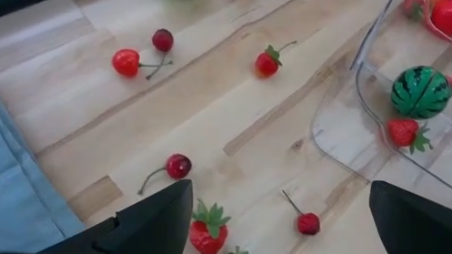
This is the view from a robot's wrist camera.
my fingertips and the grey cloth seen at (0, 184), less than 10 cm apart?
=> no
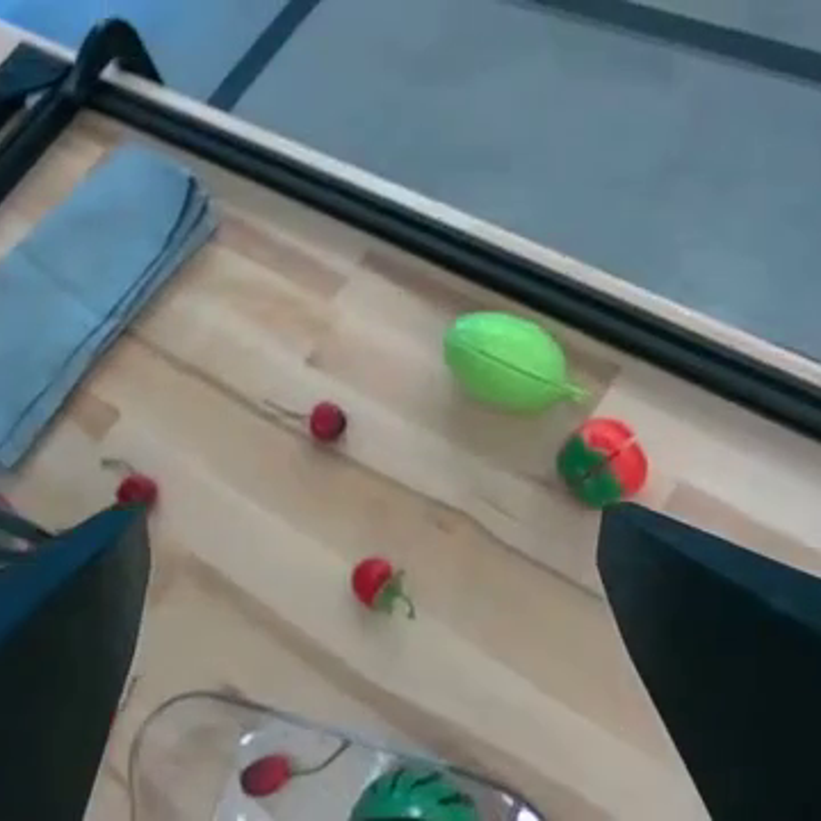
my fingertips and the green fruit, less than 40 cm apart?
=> yes
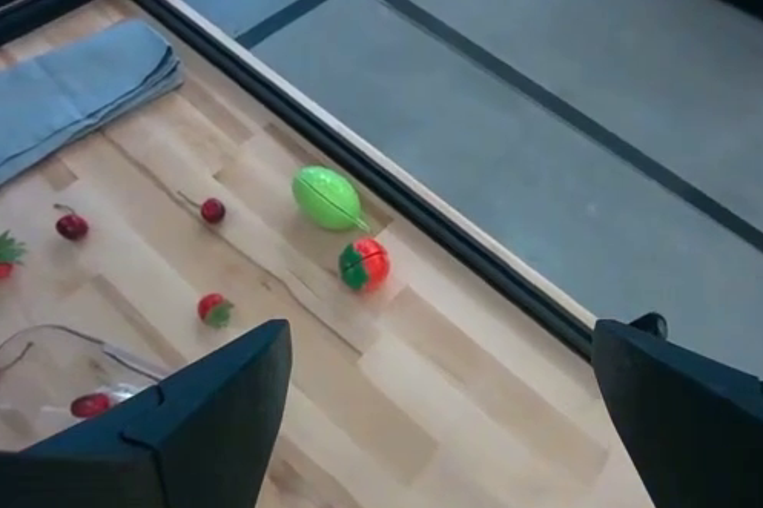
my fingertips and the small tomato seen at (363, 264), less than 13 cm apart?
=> no
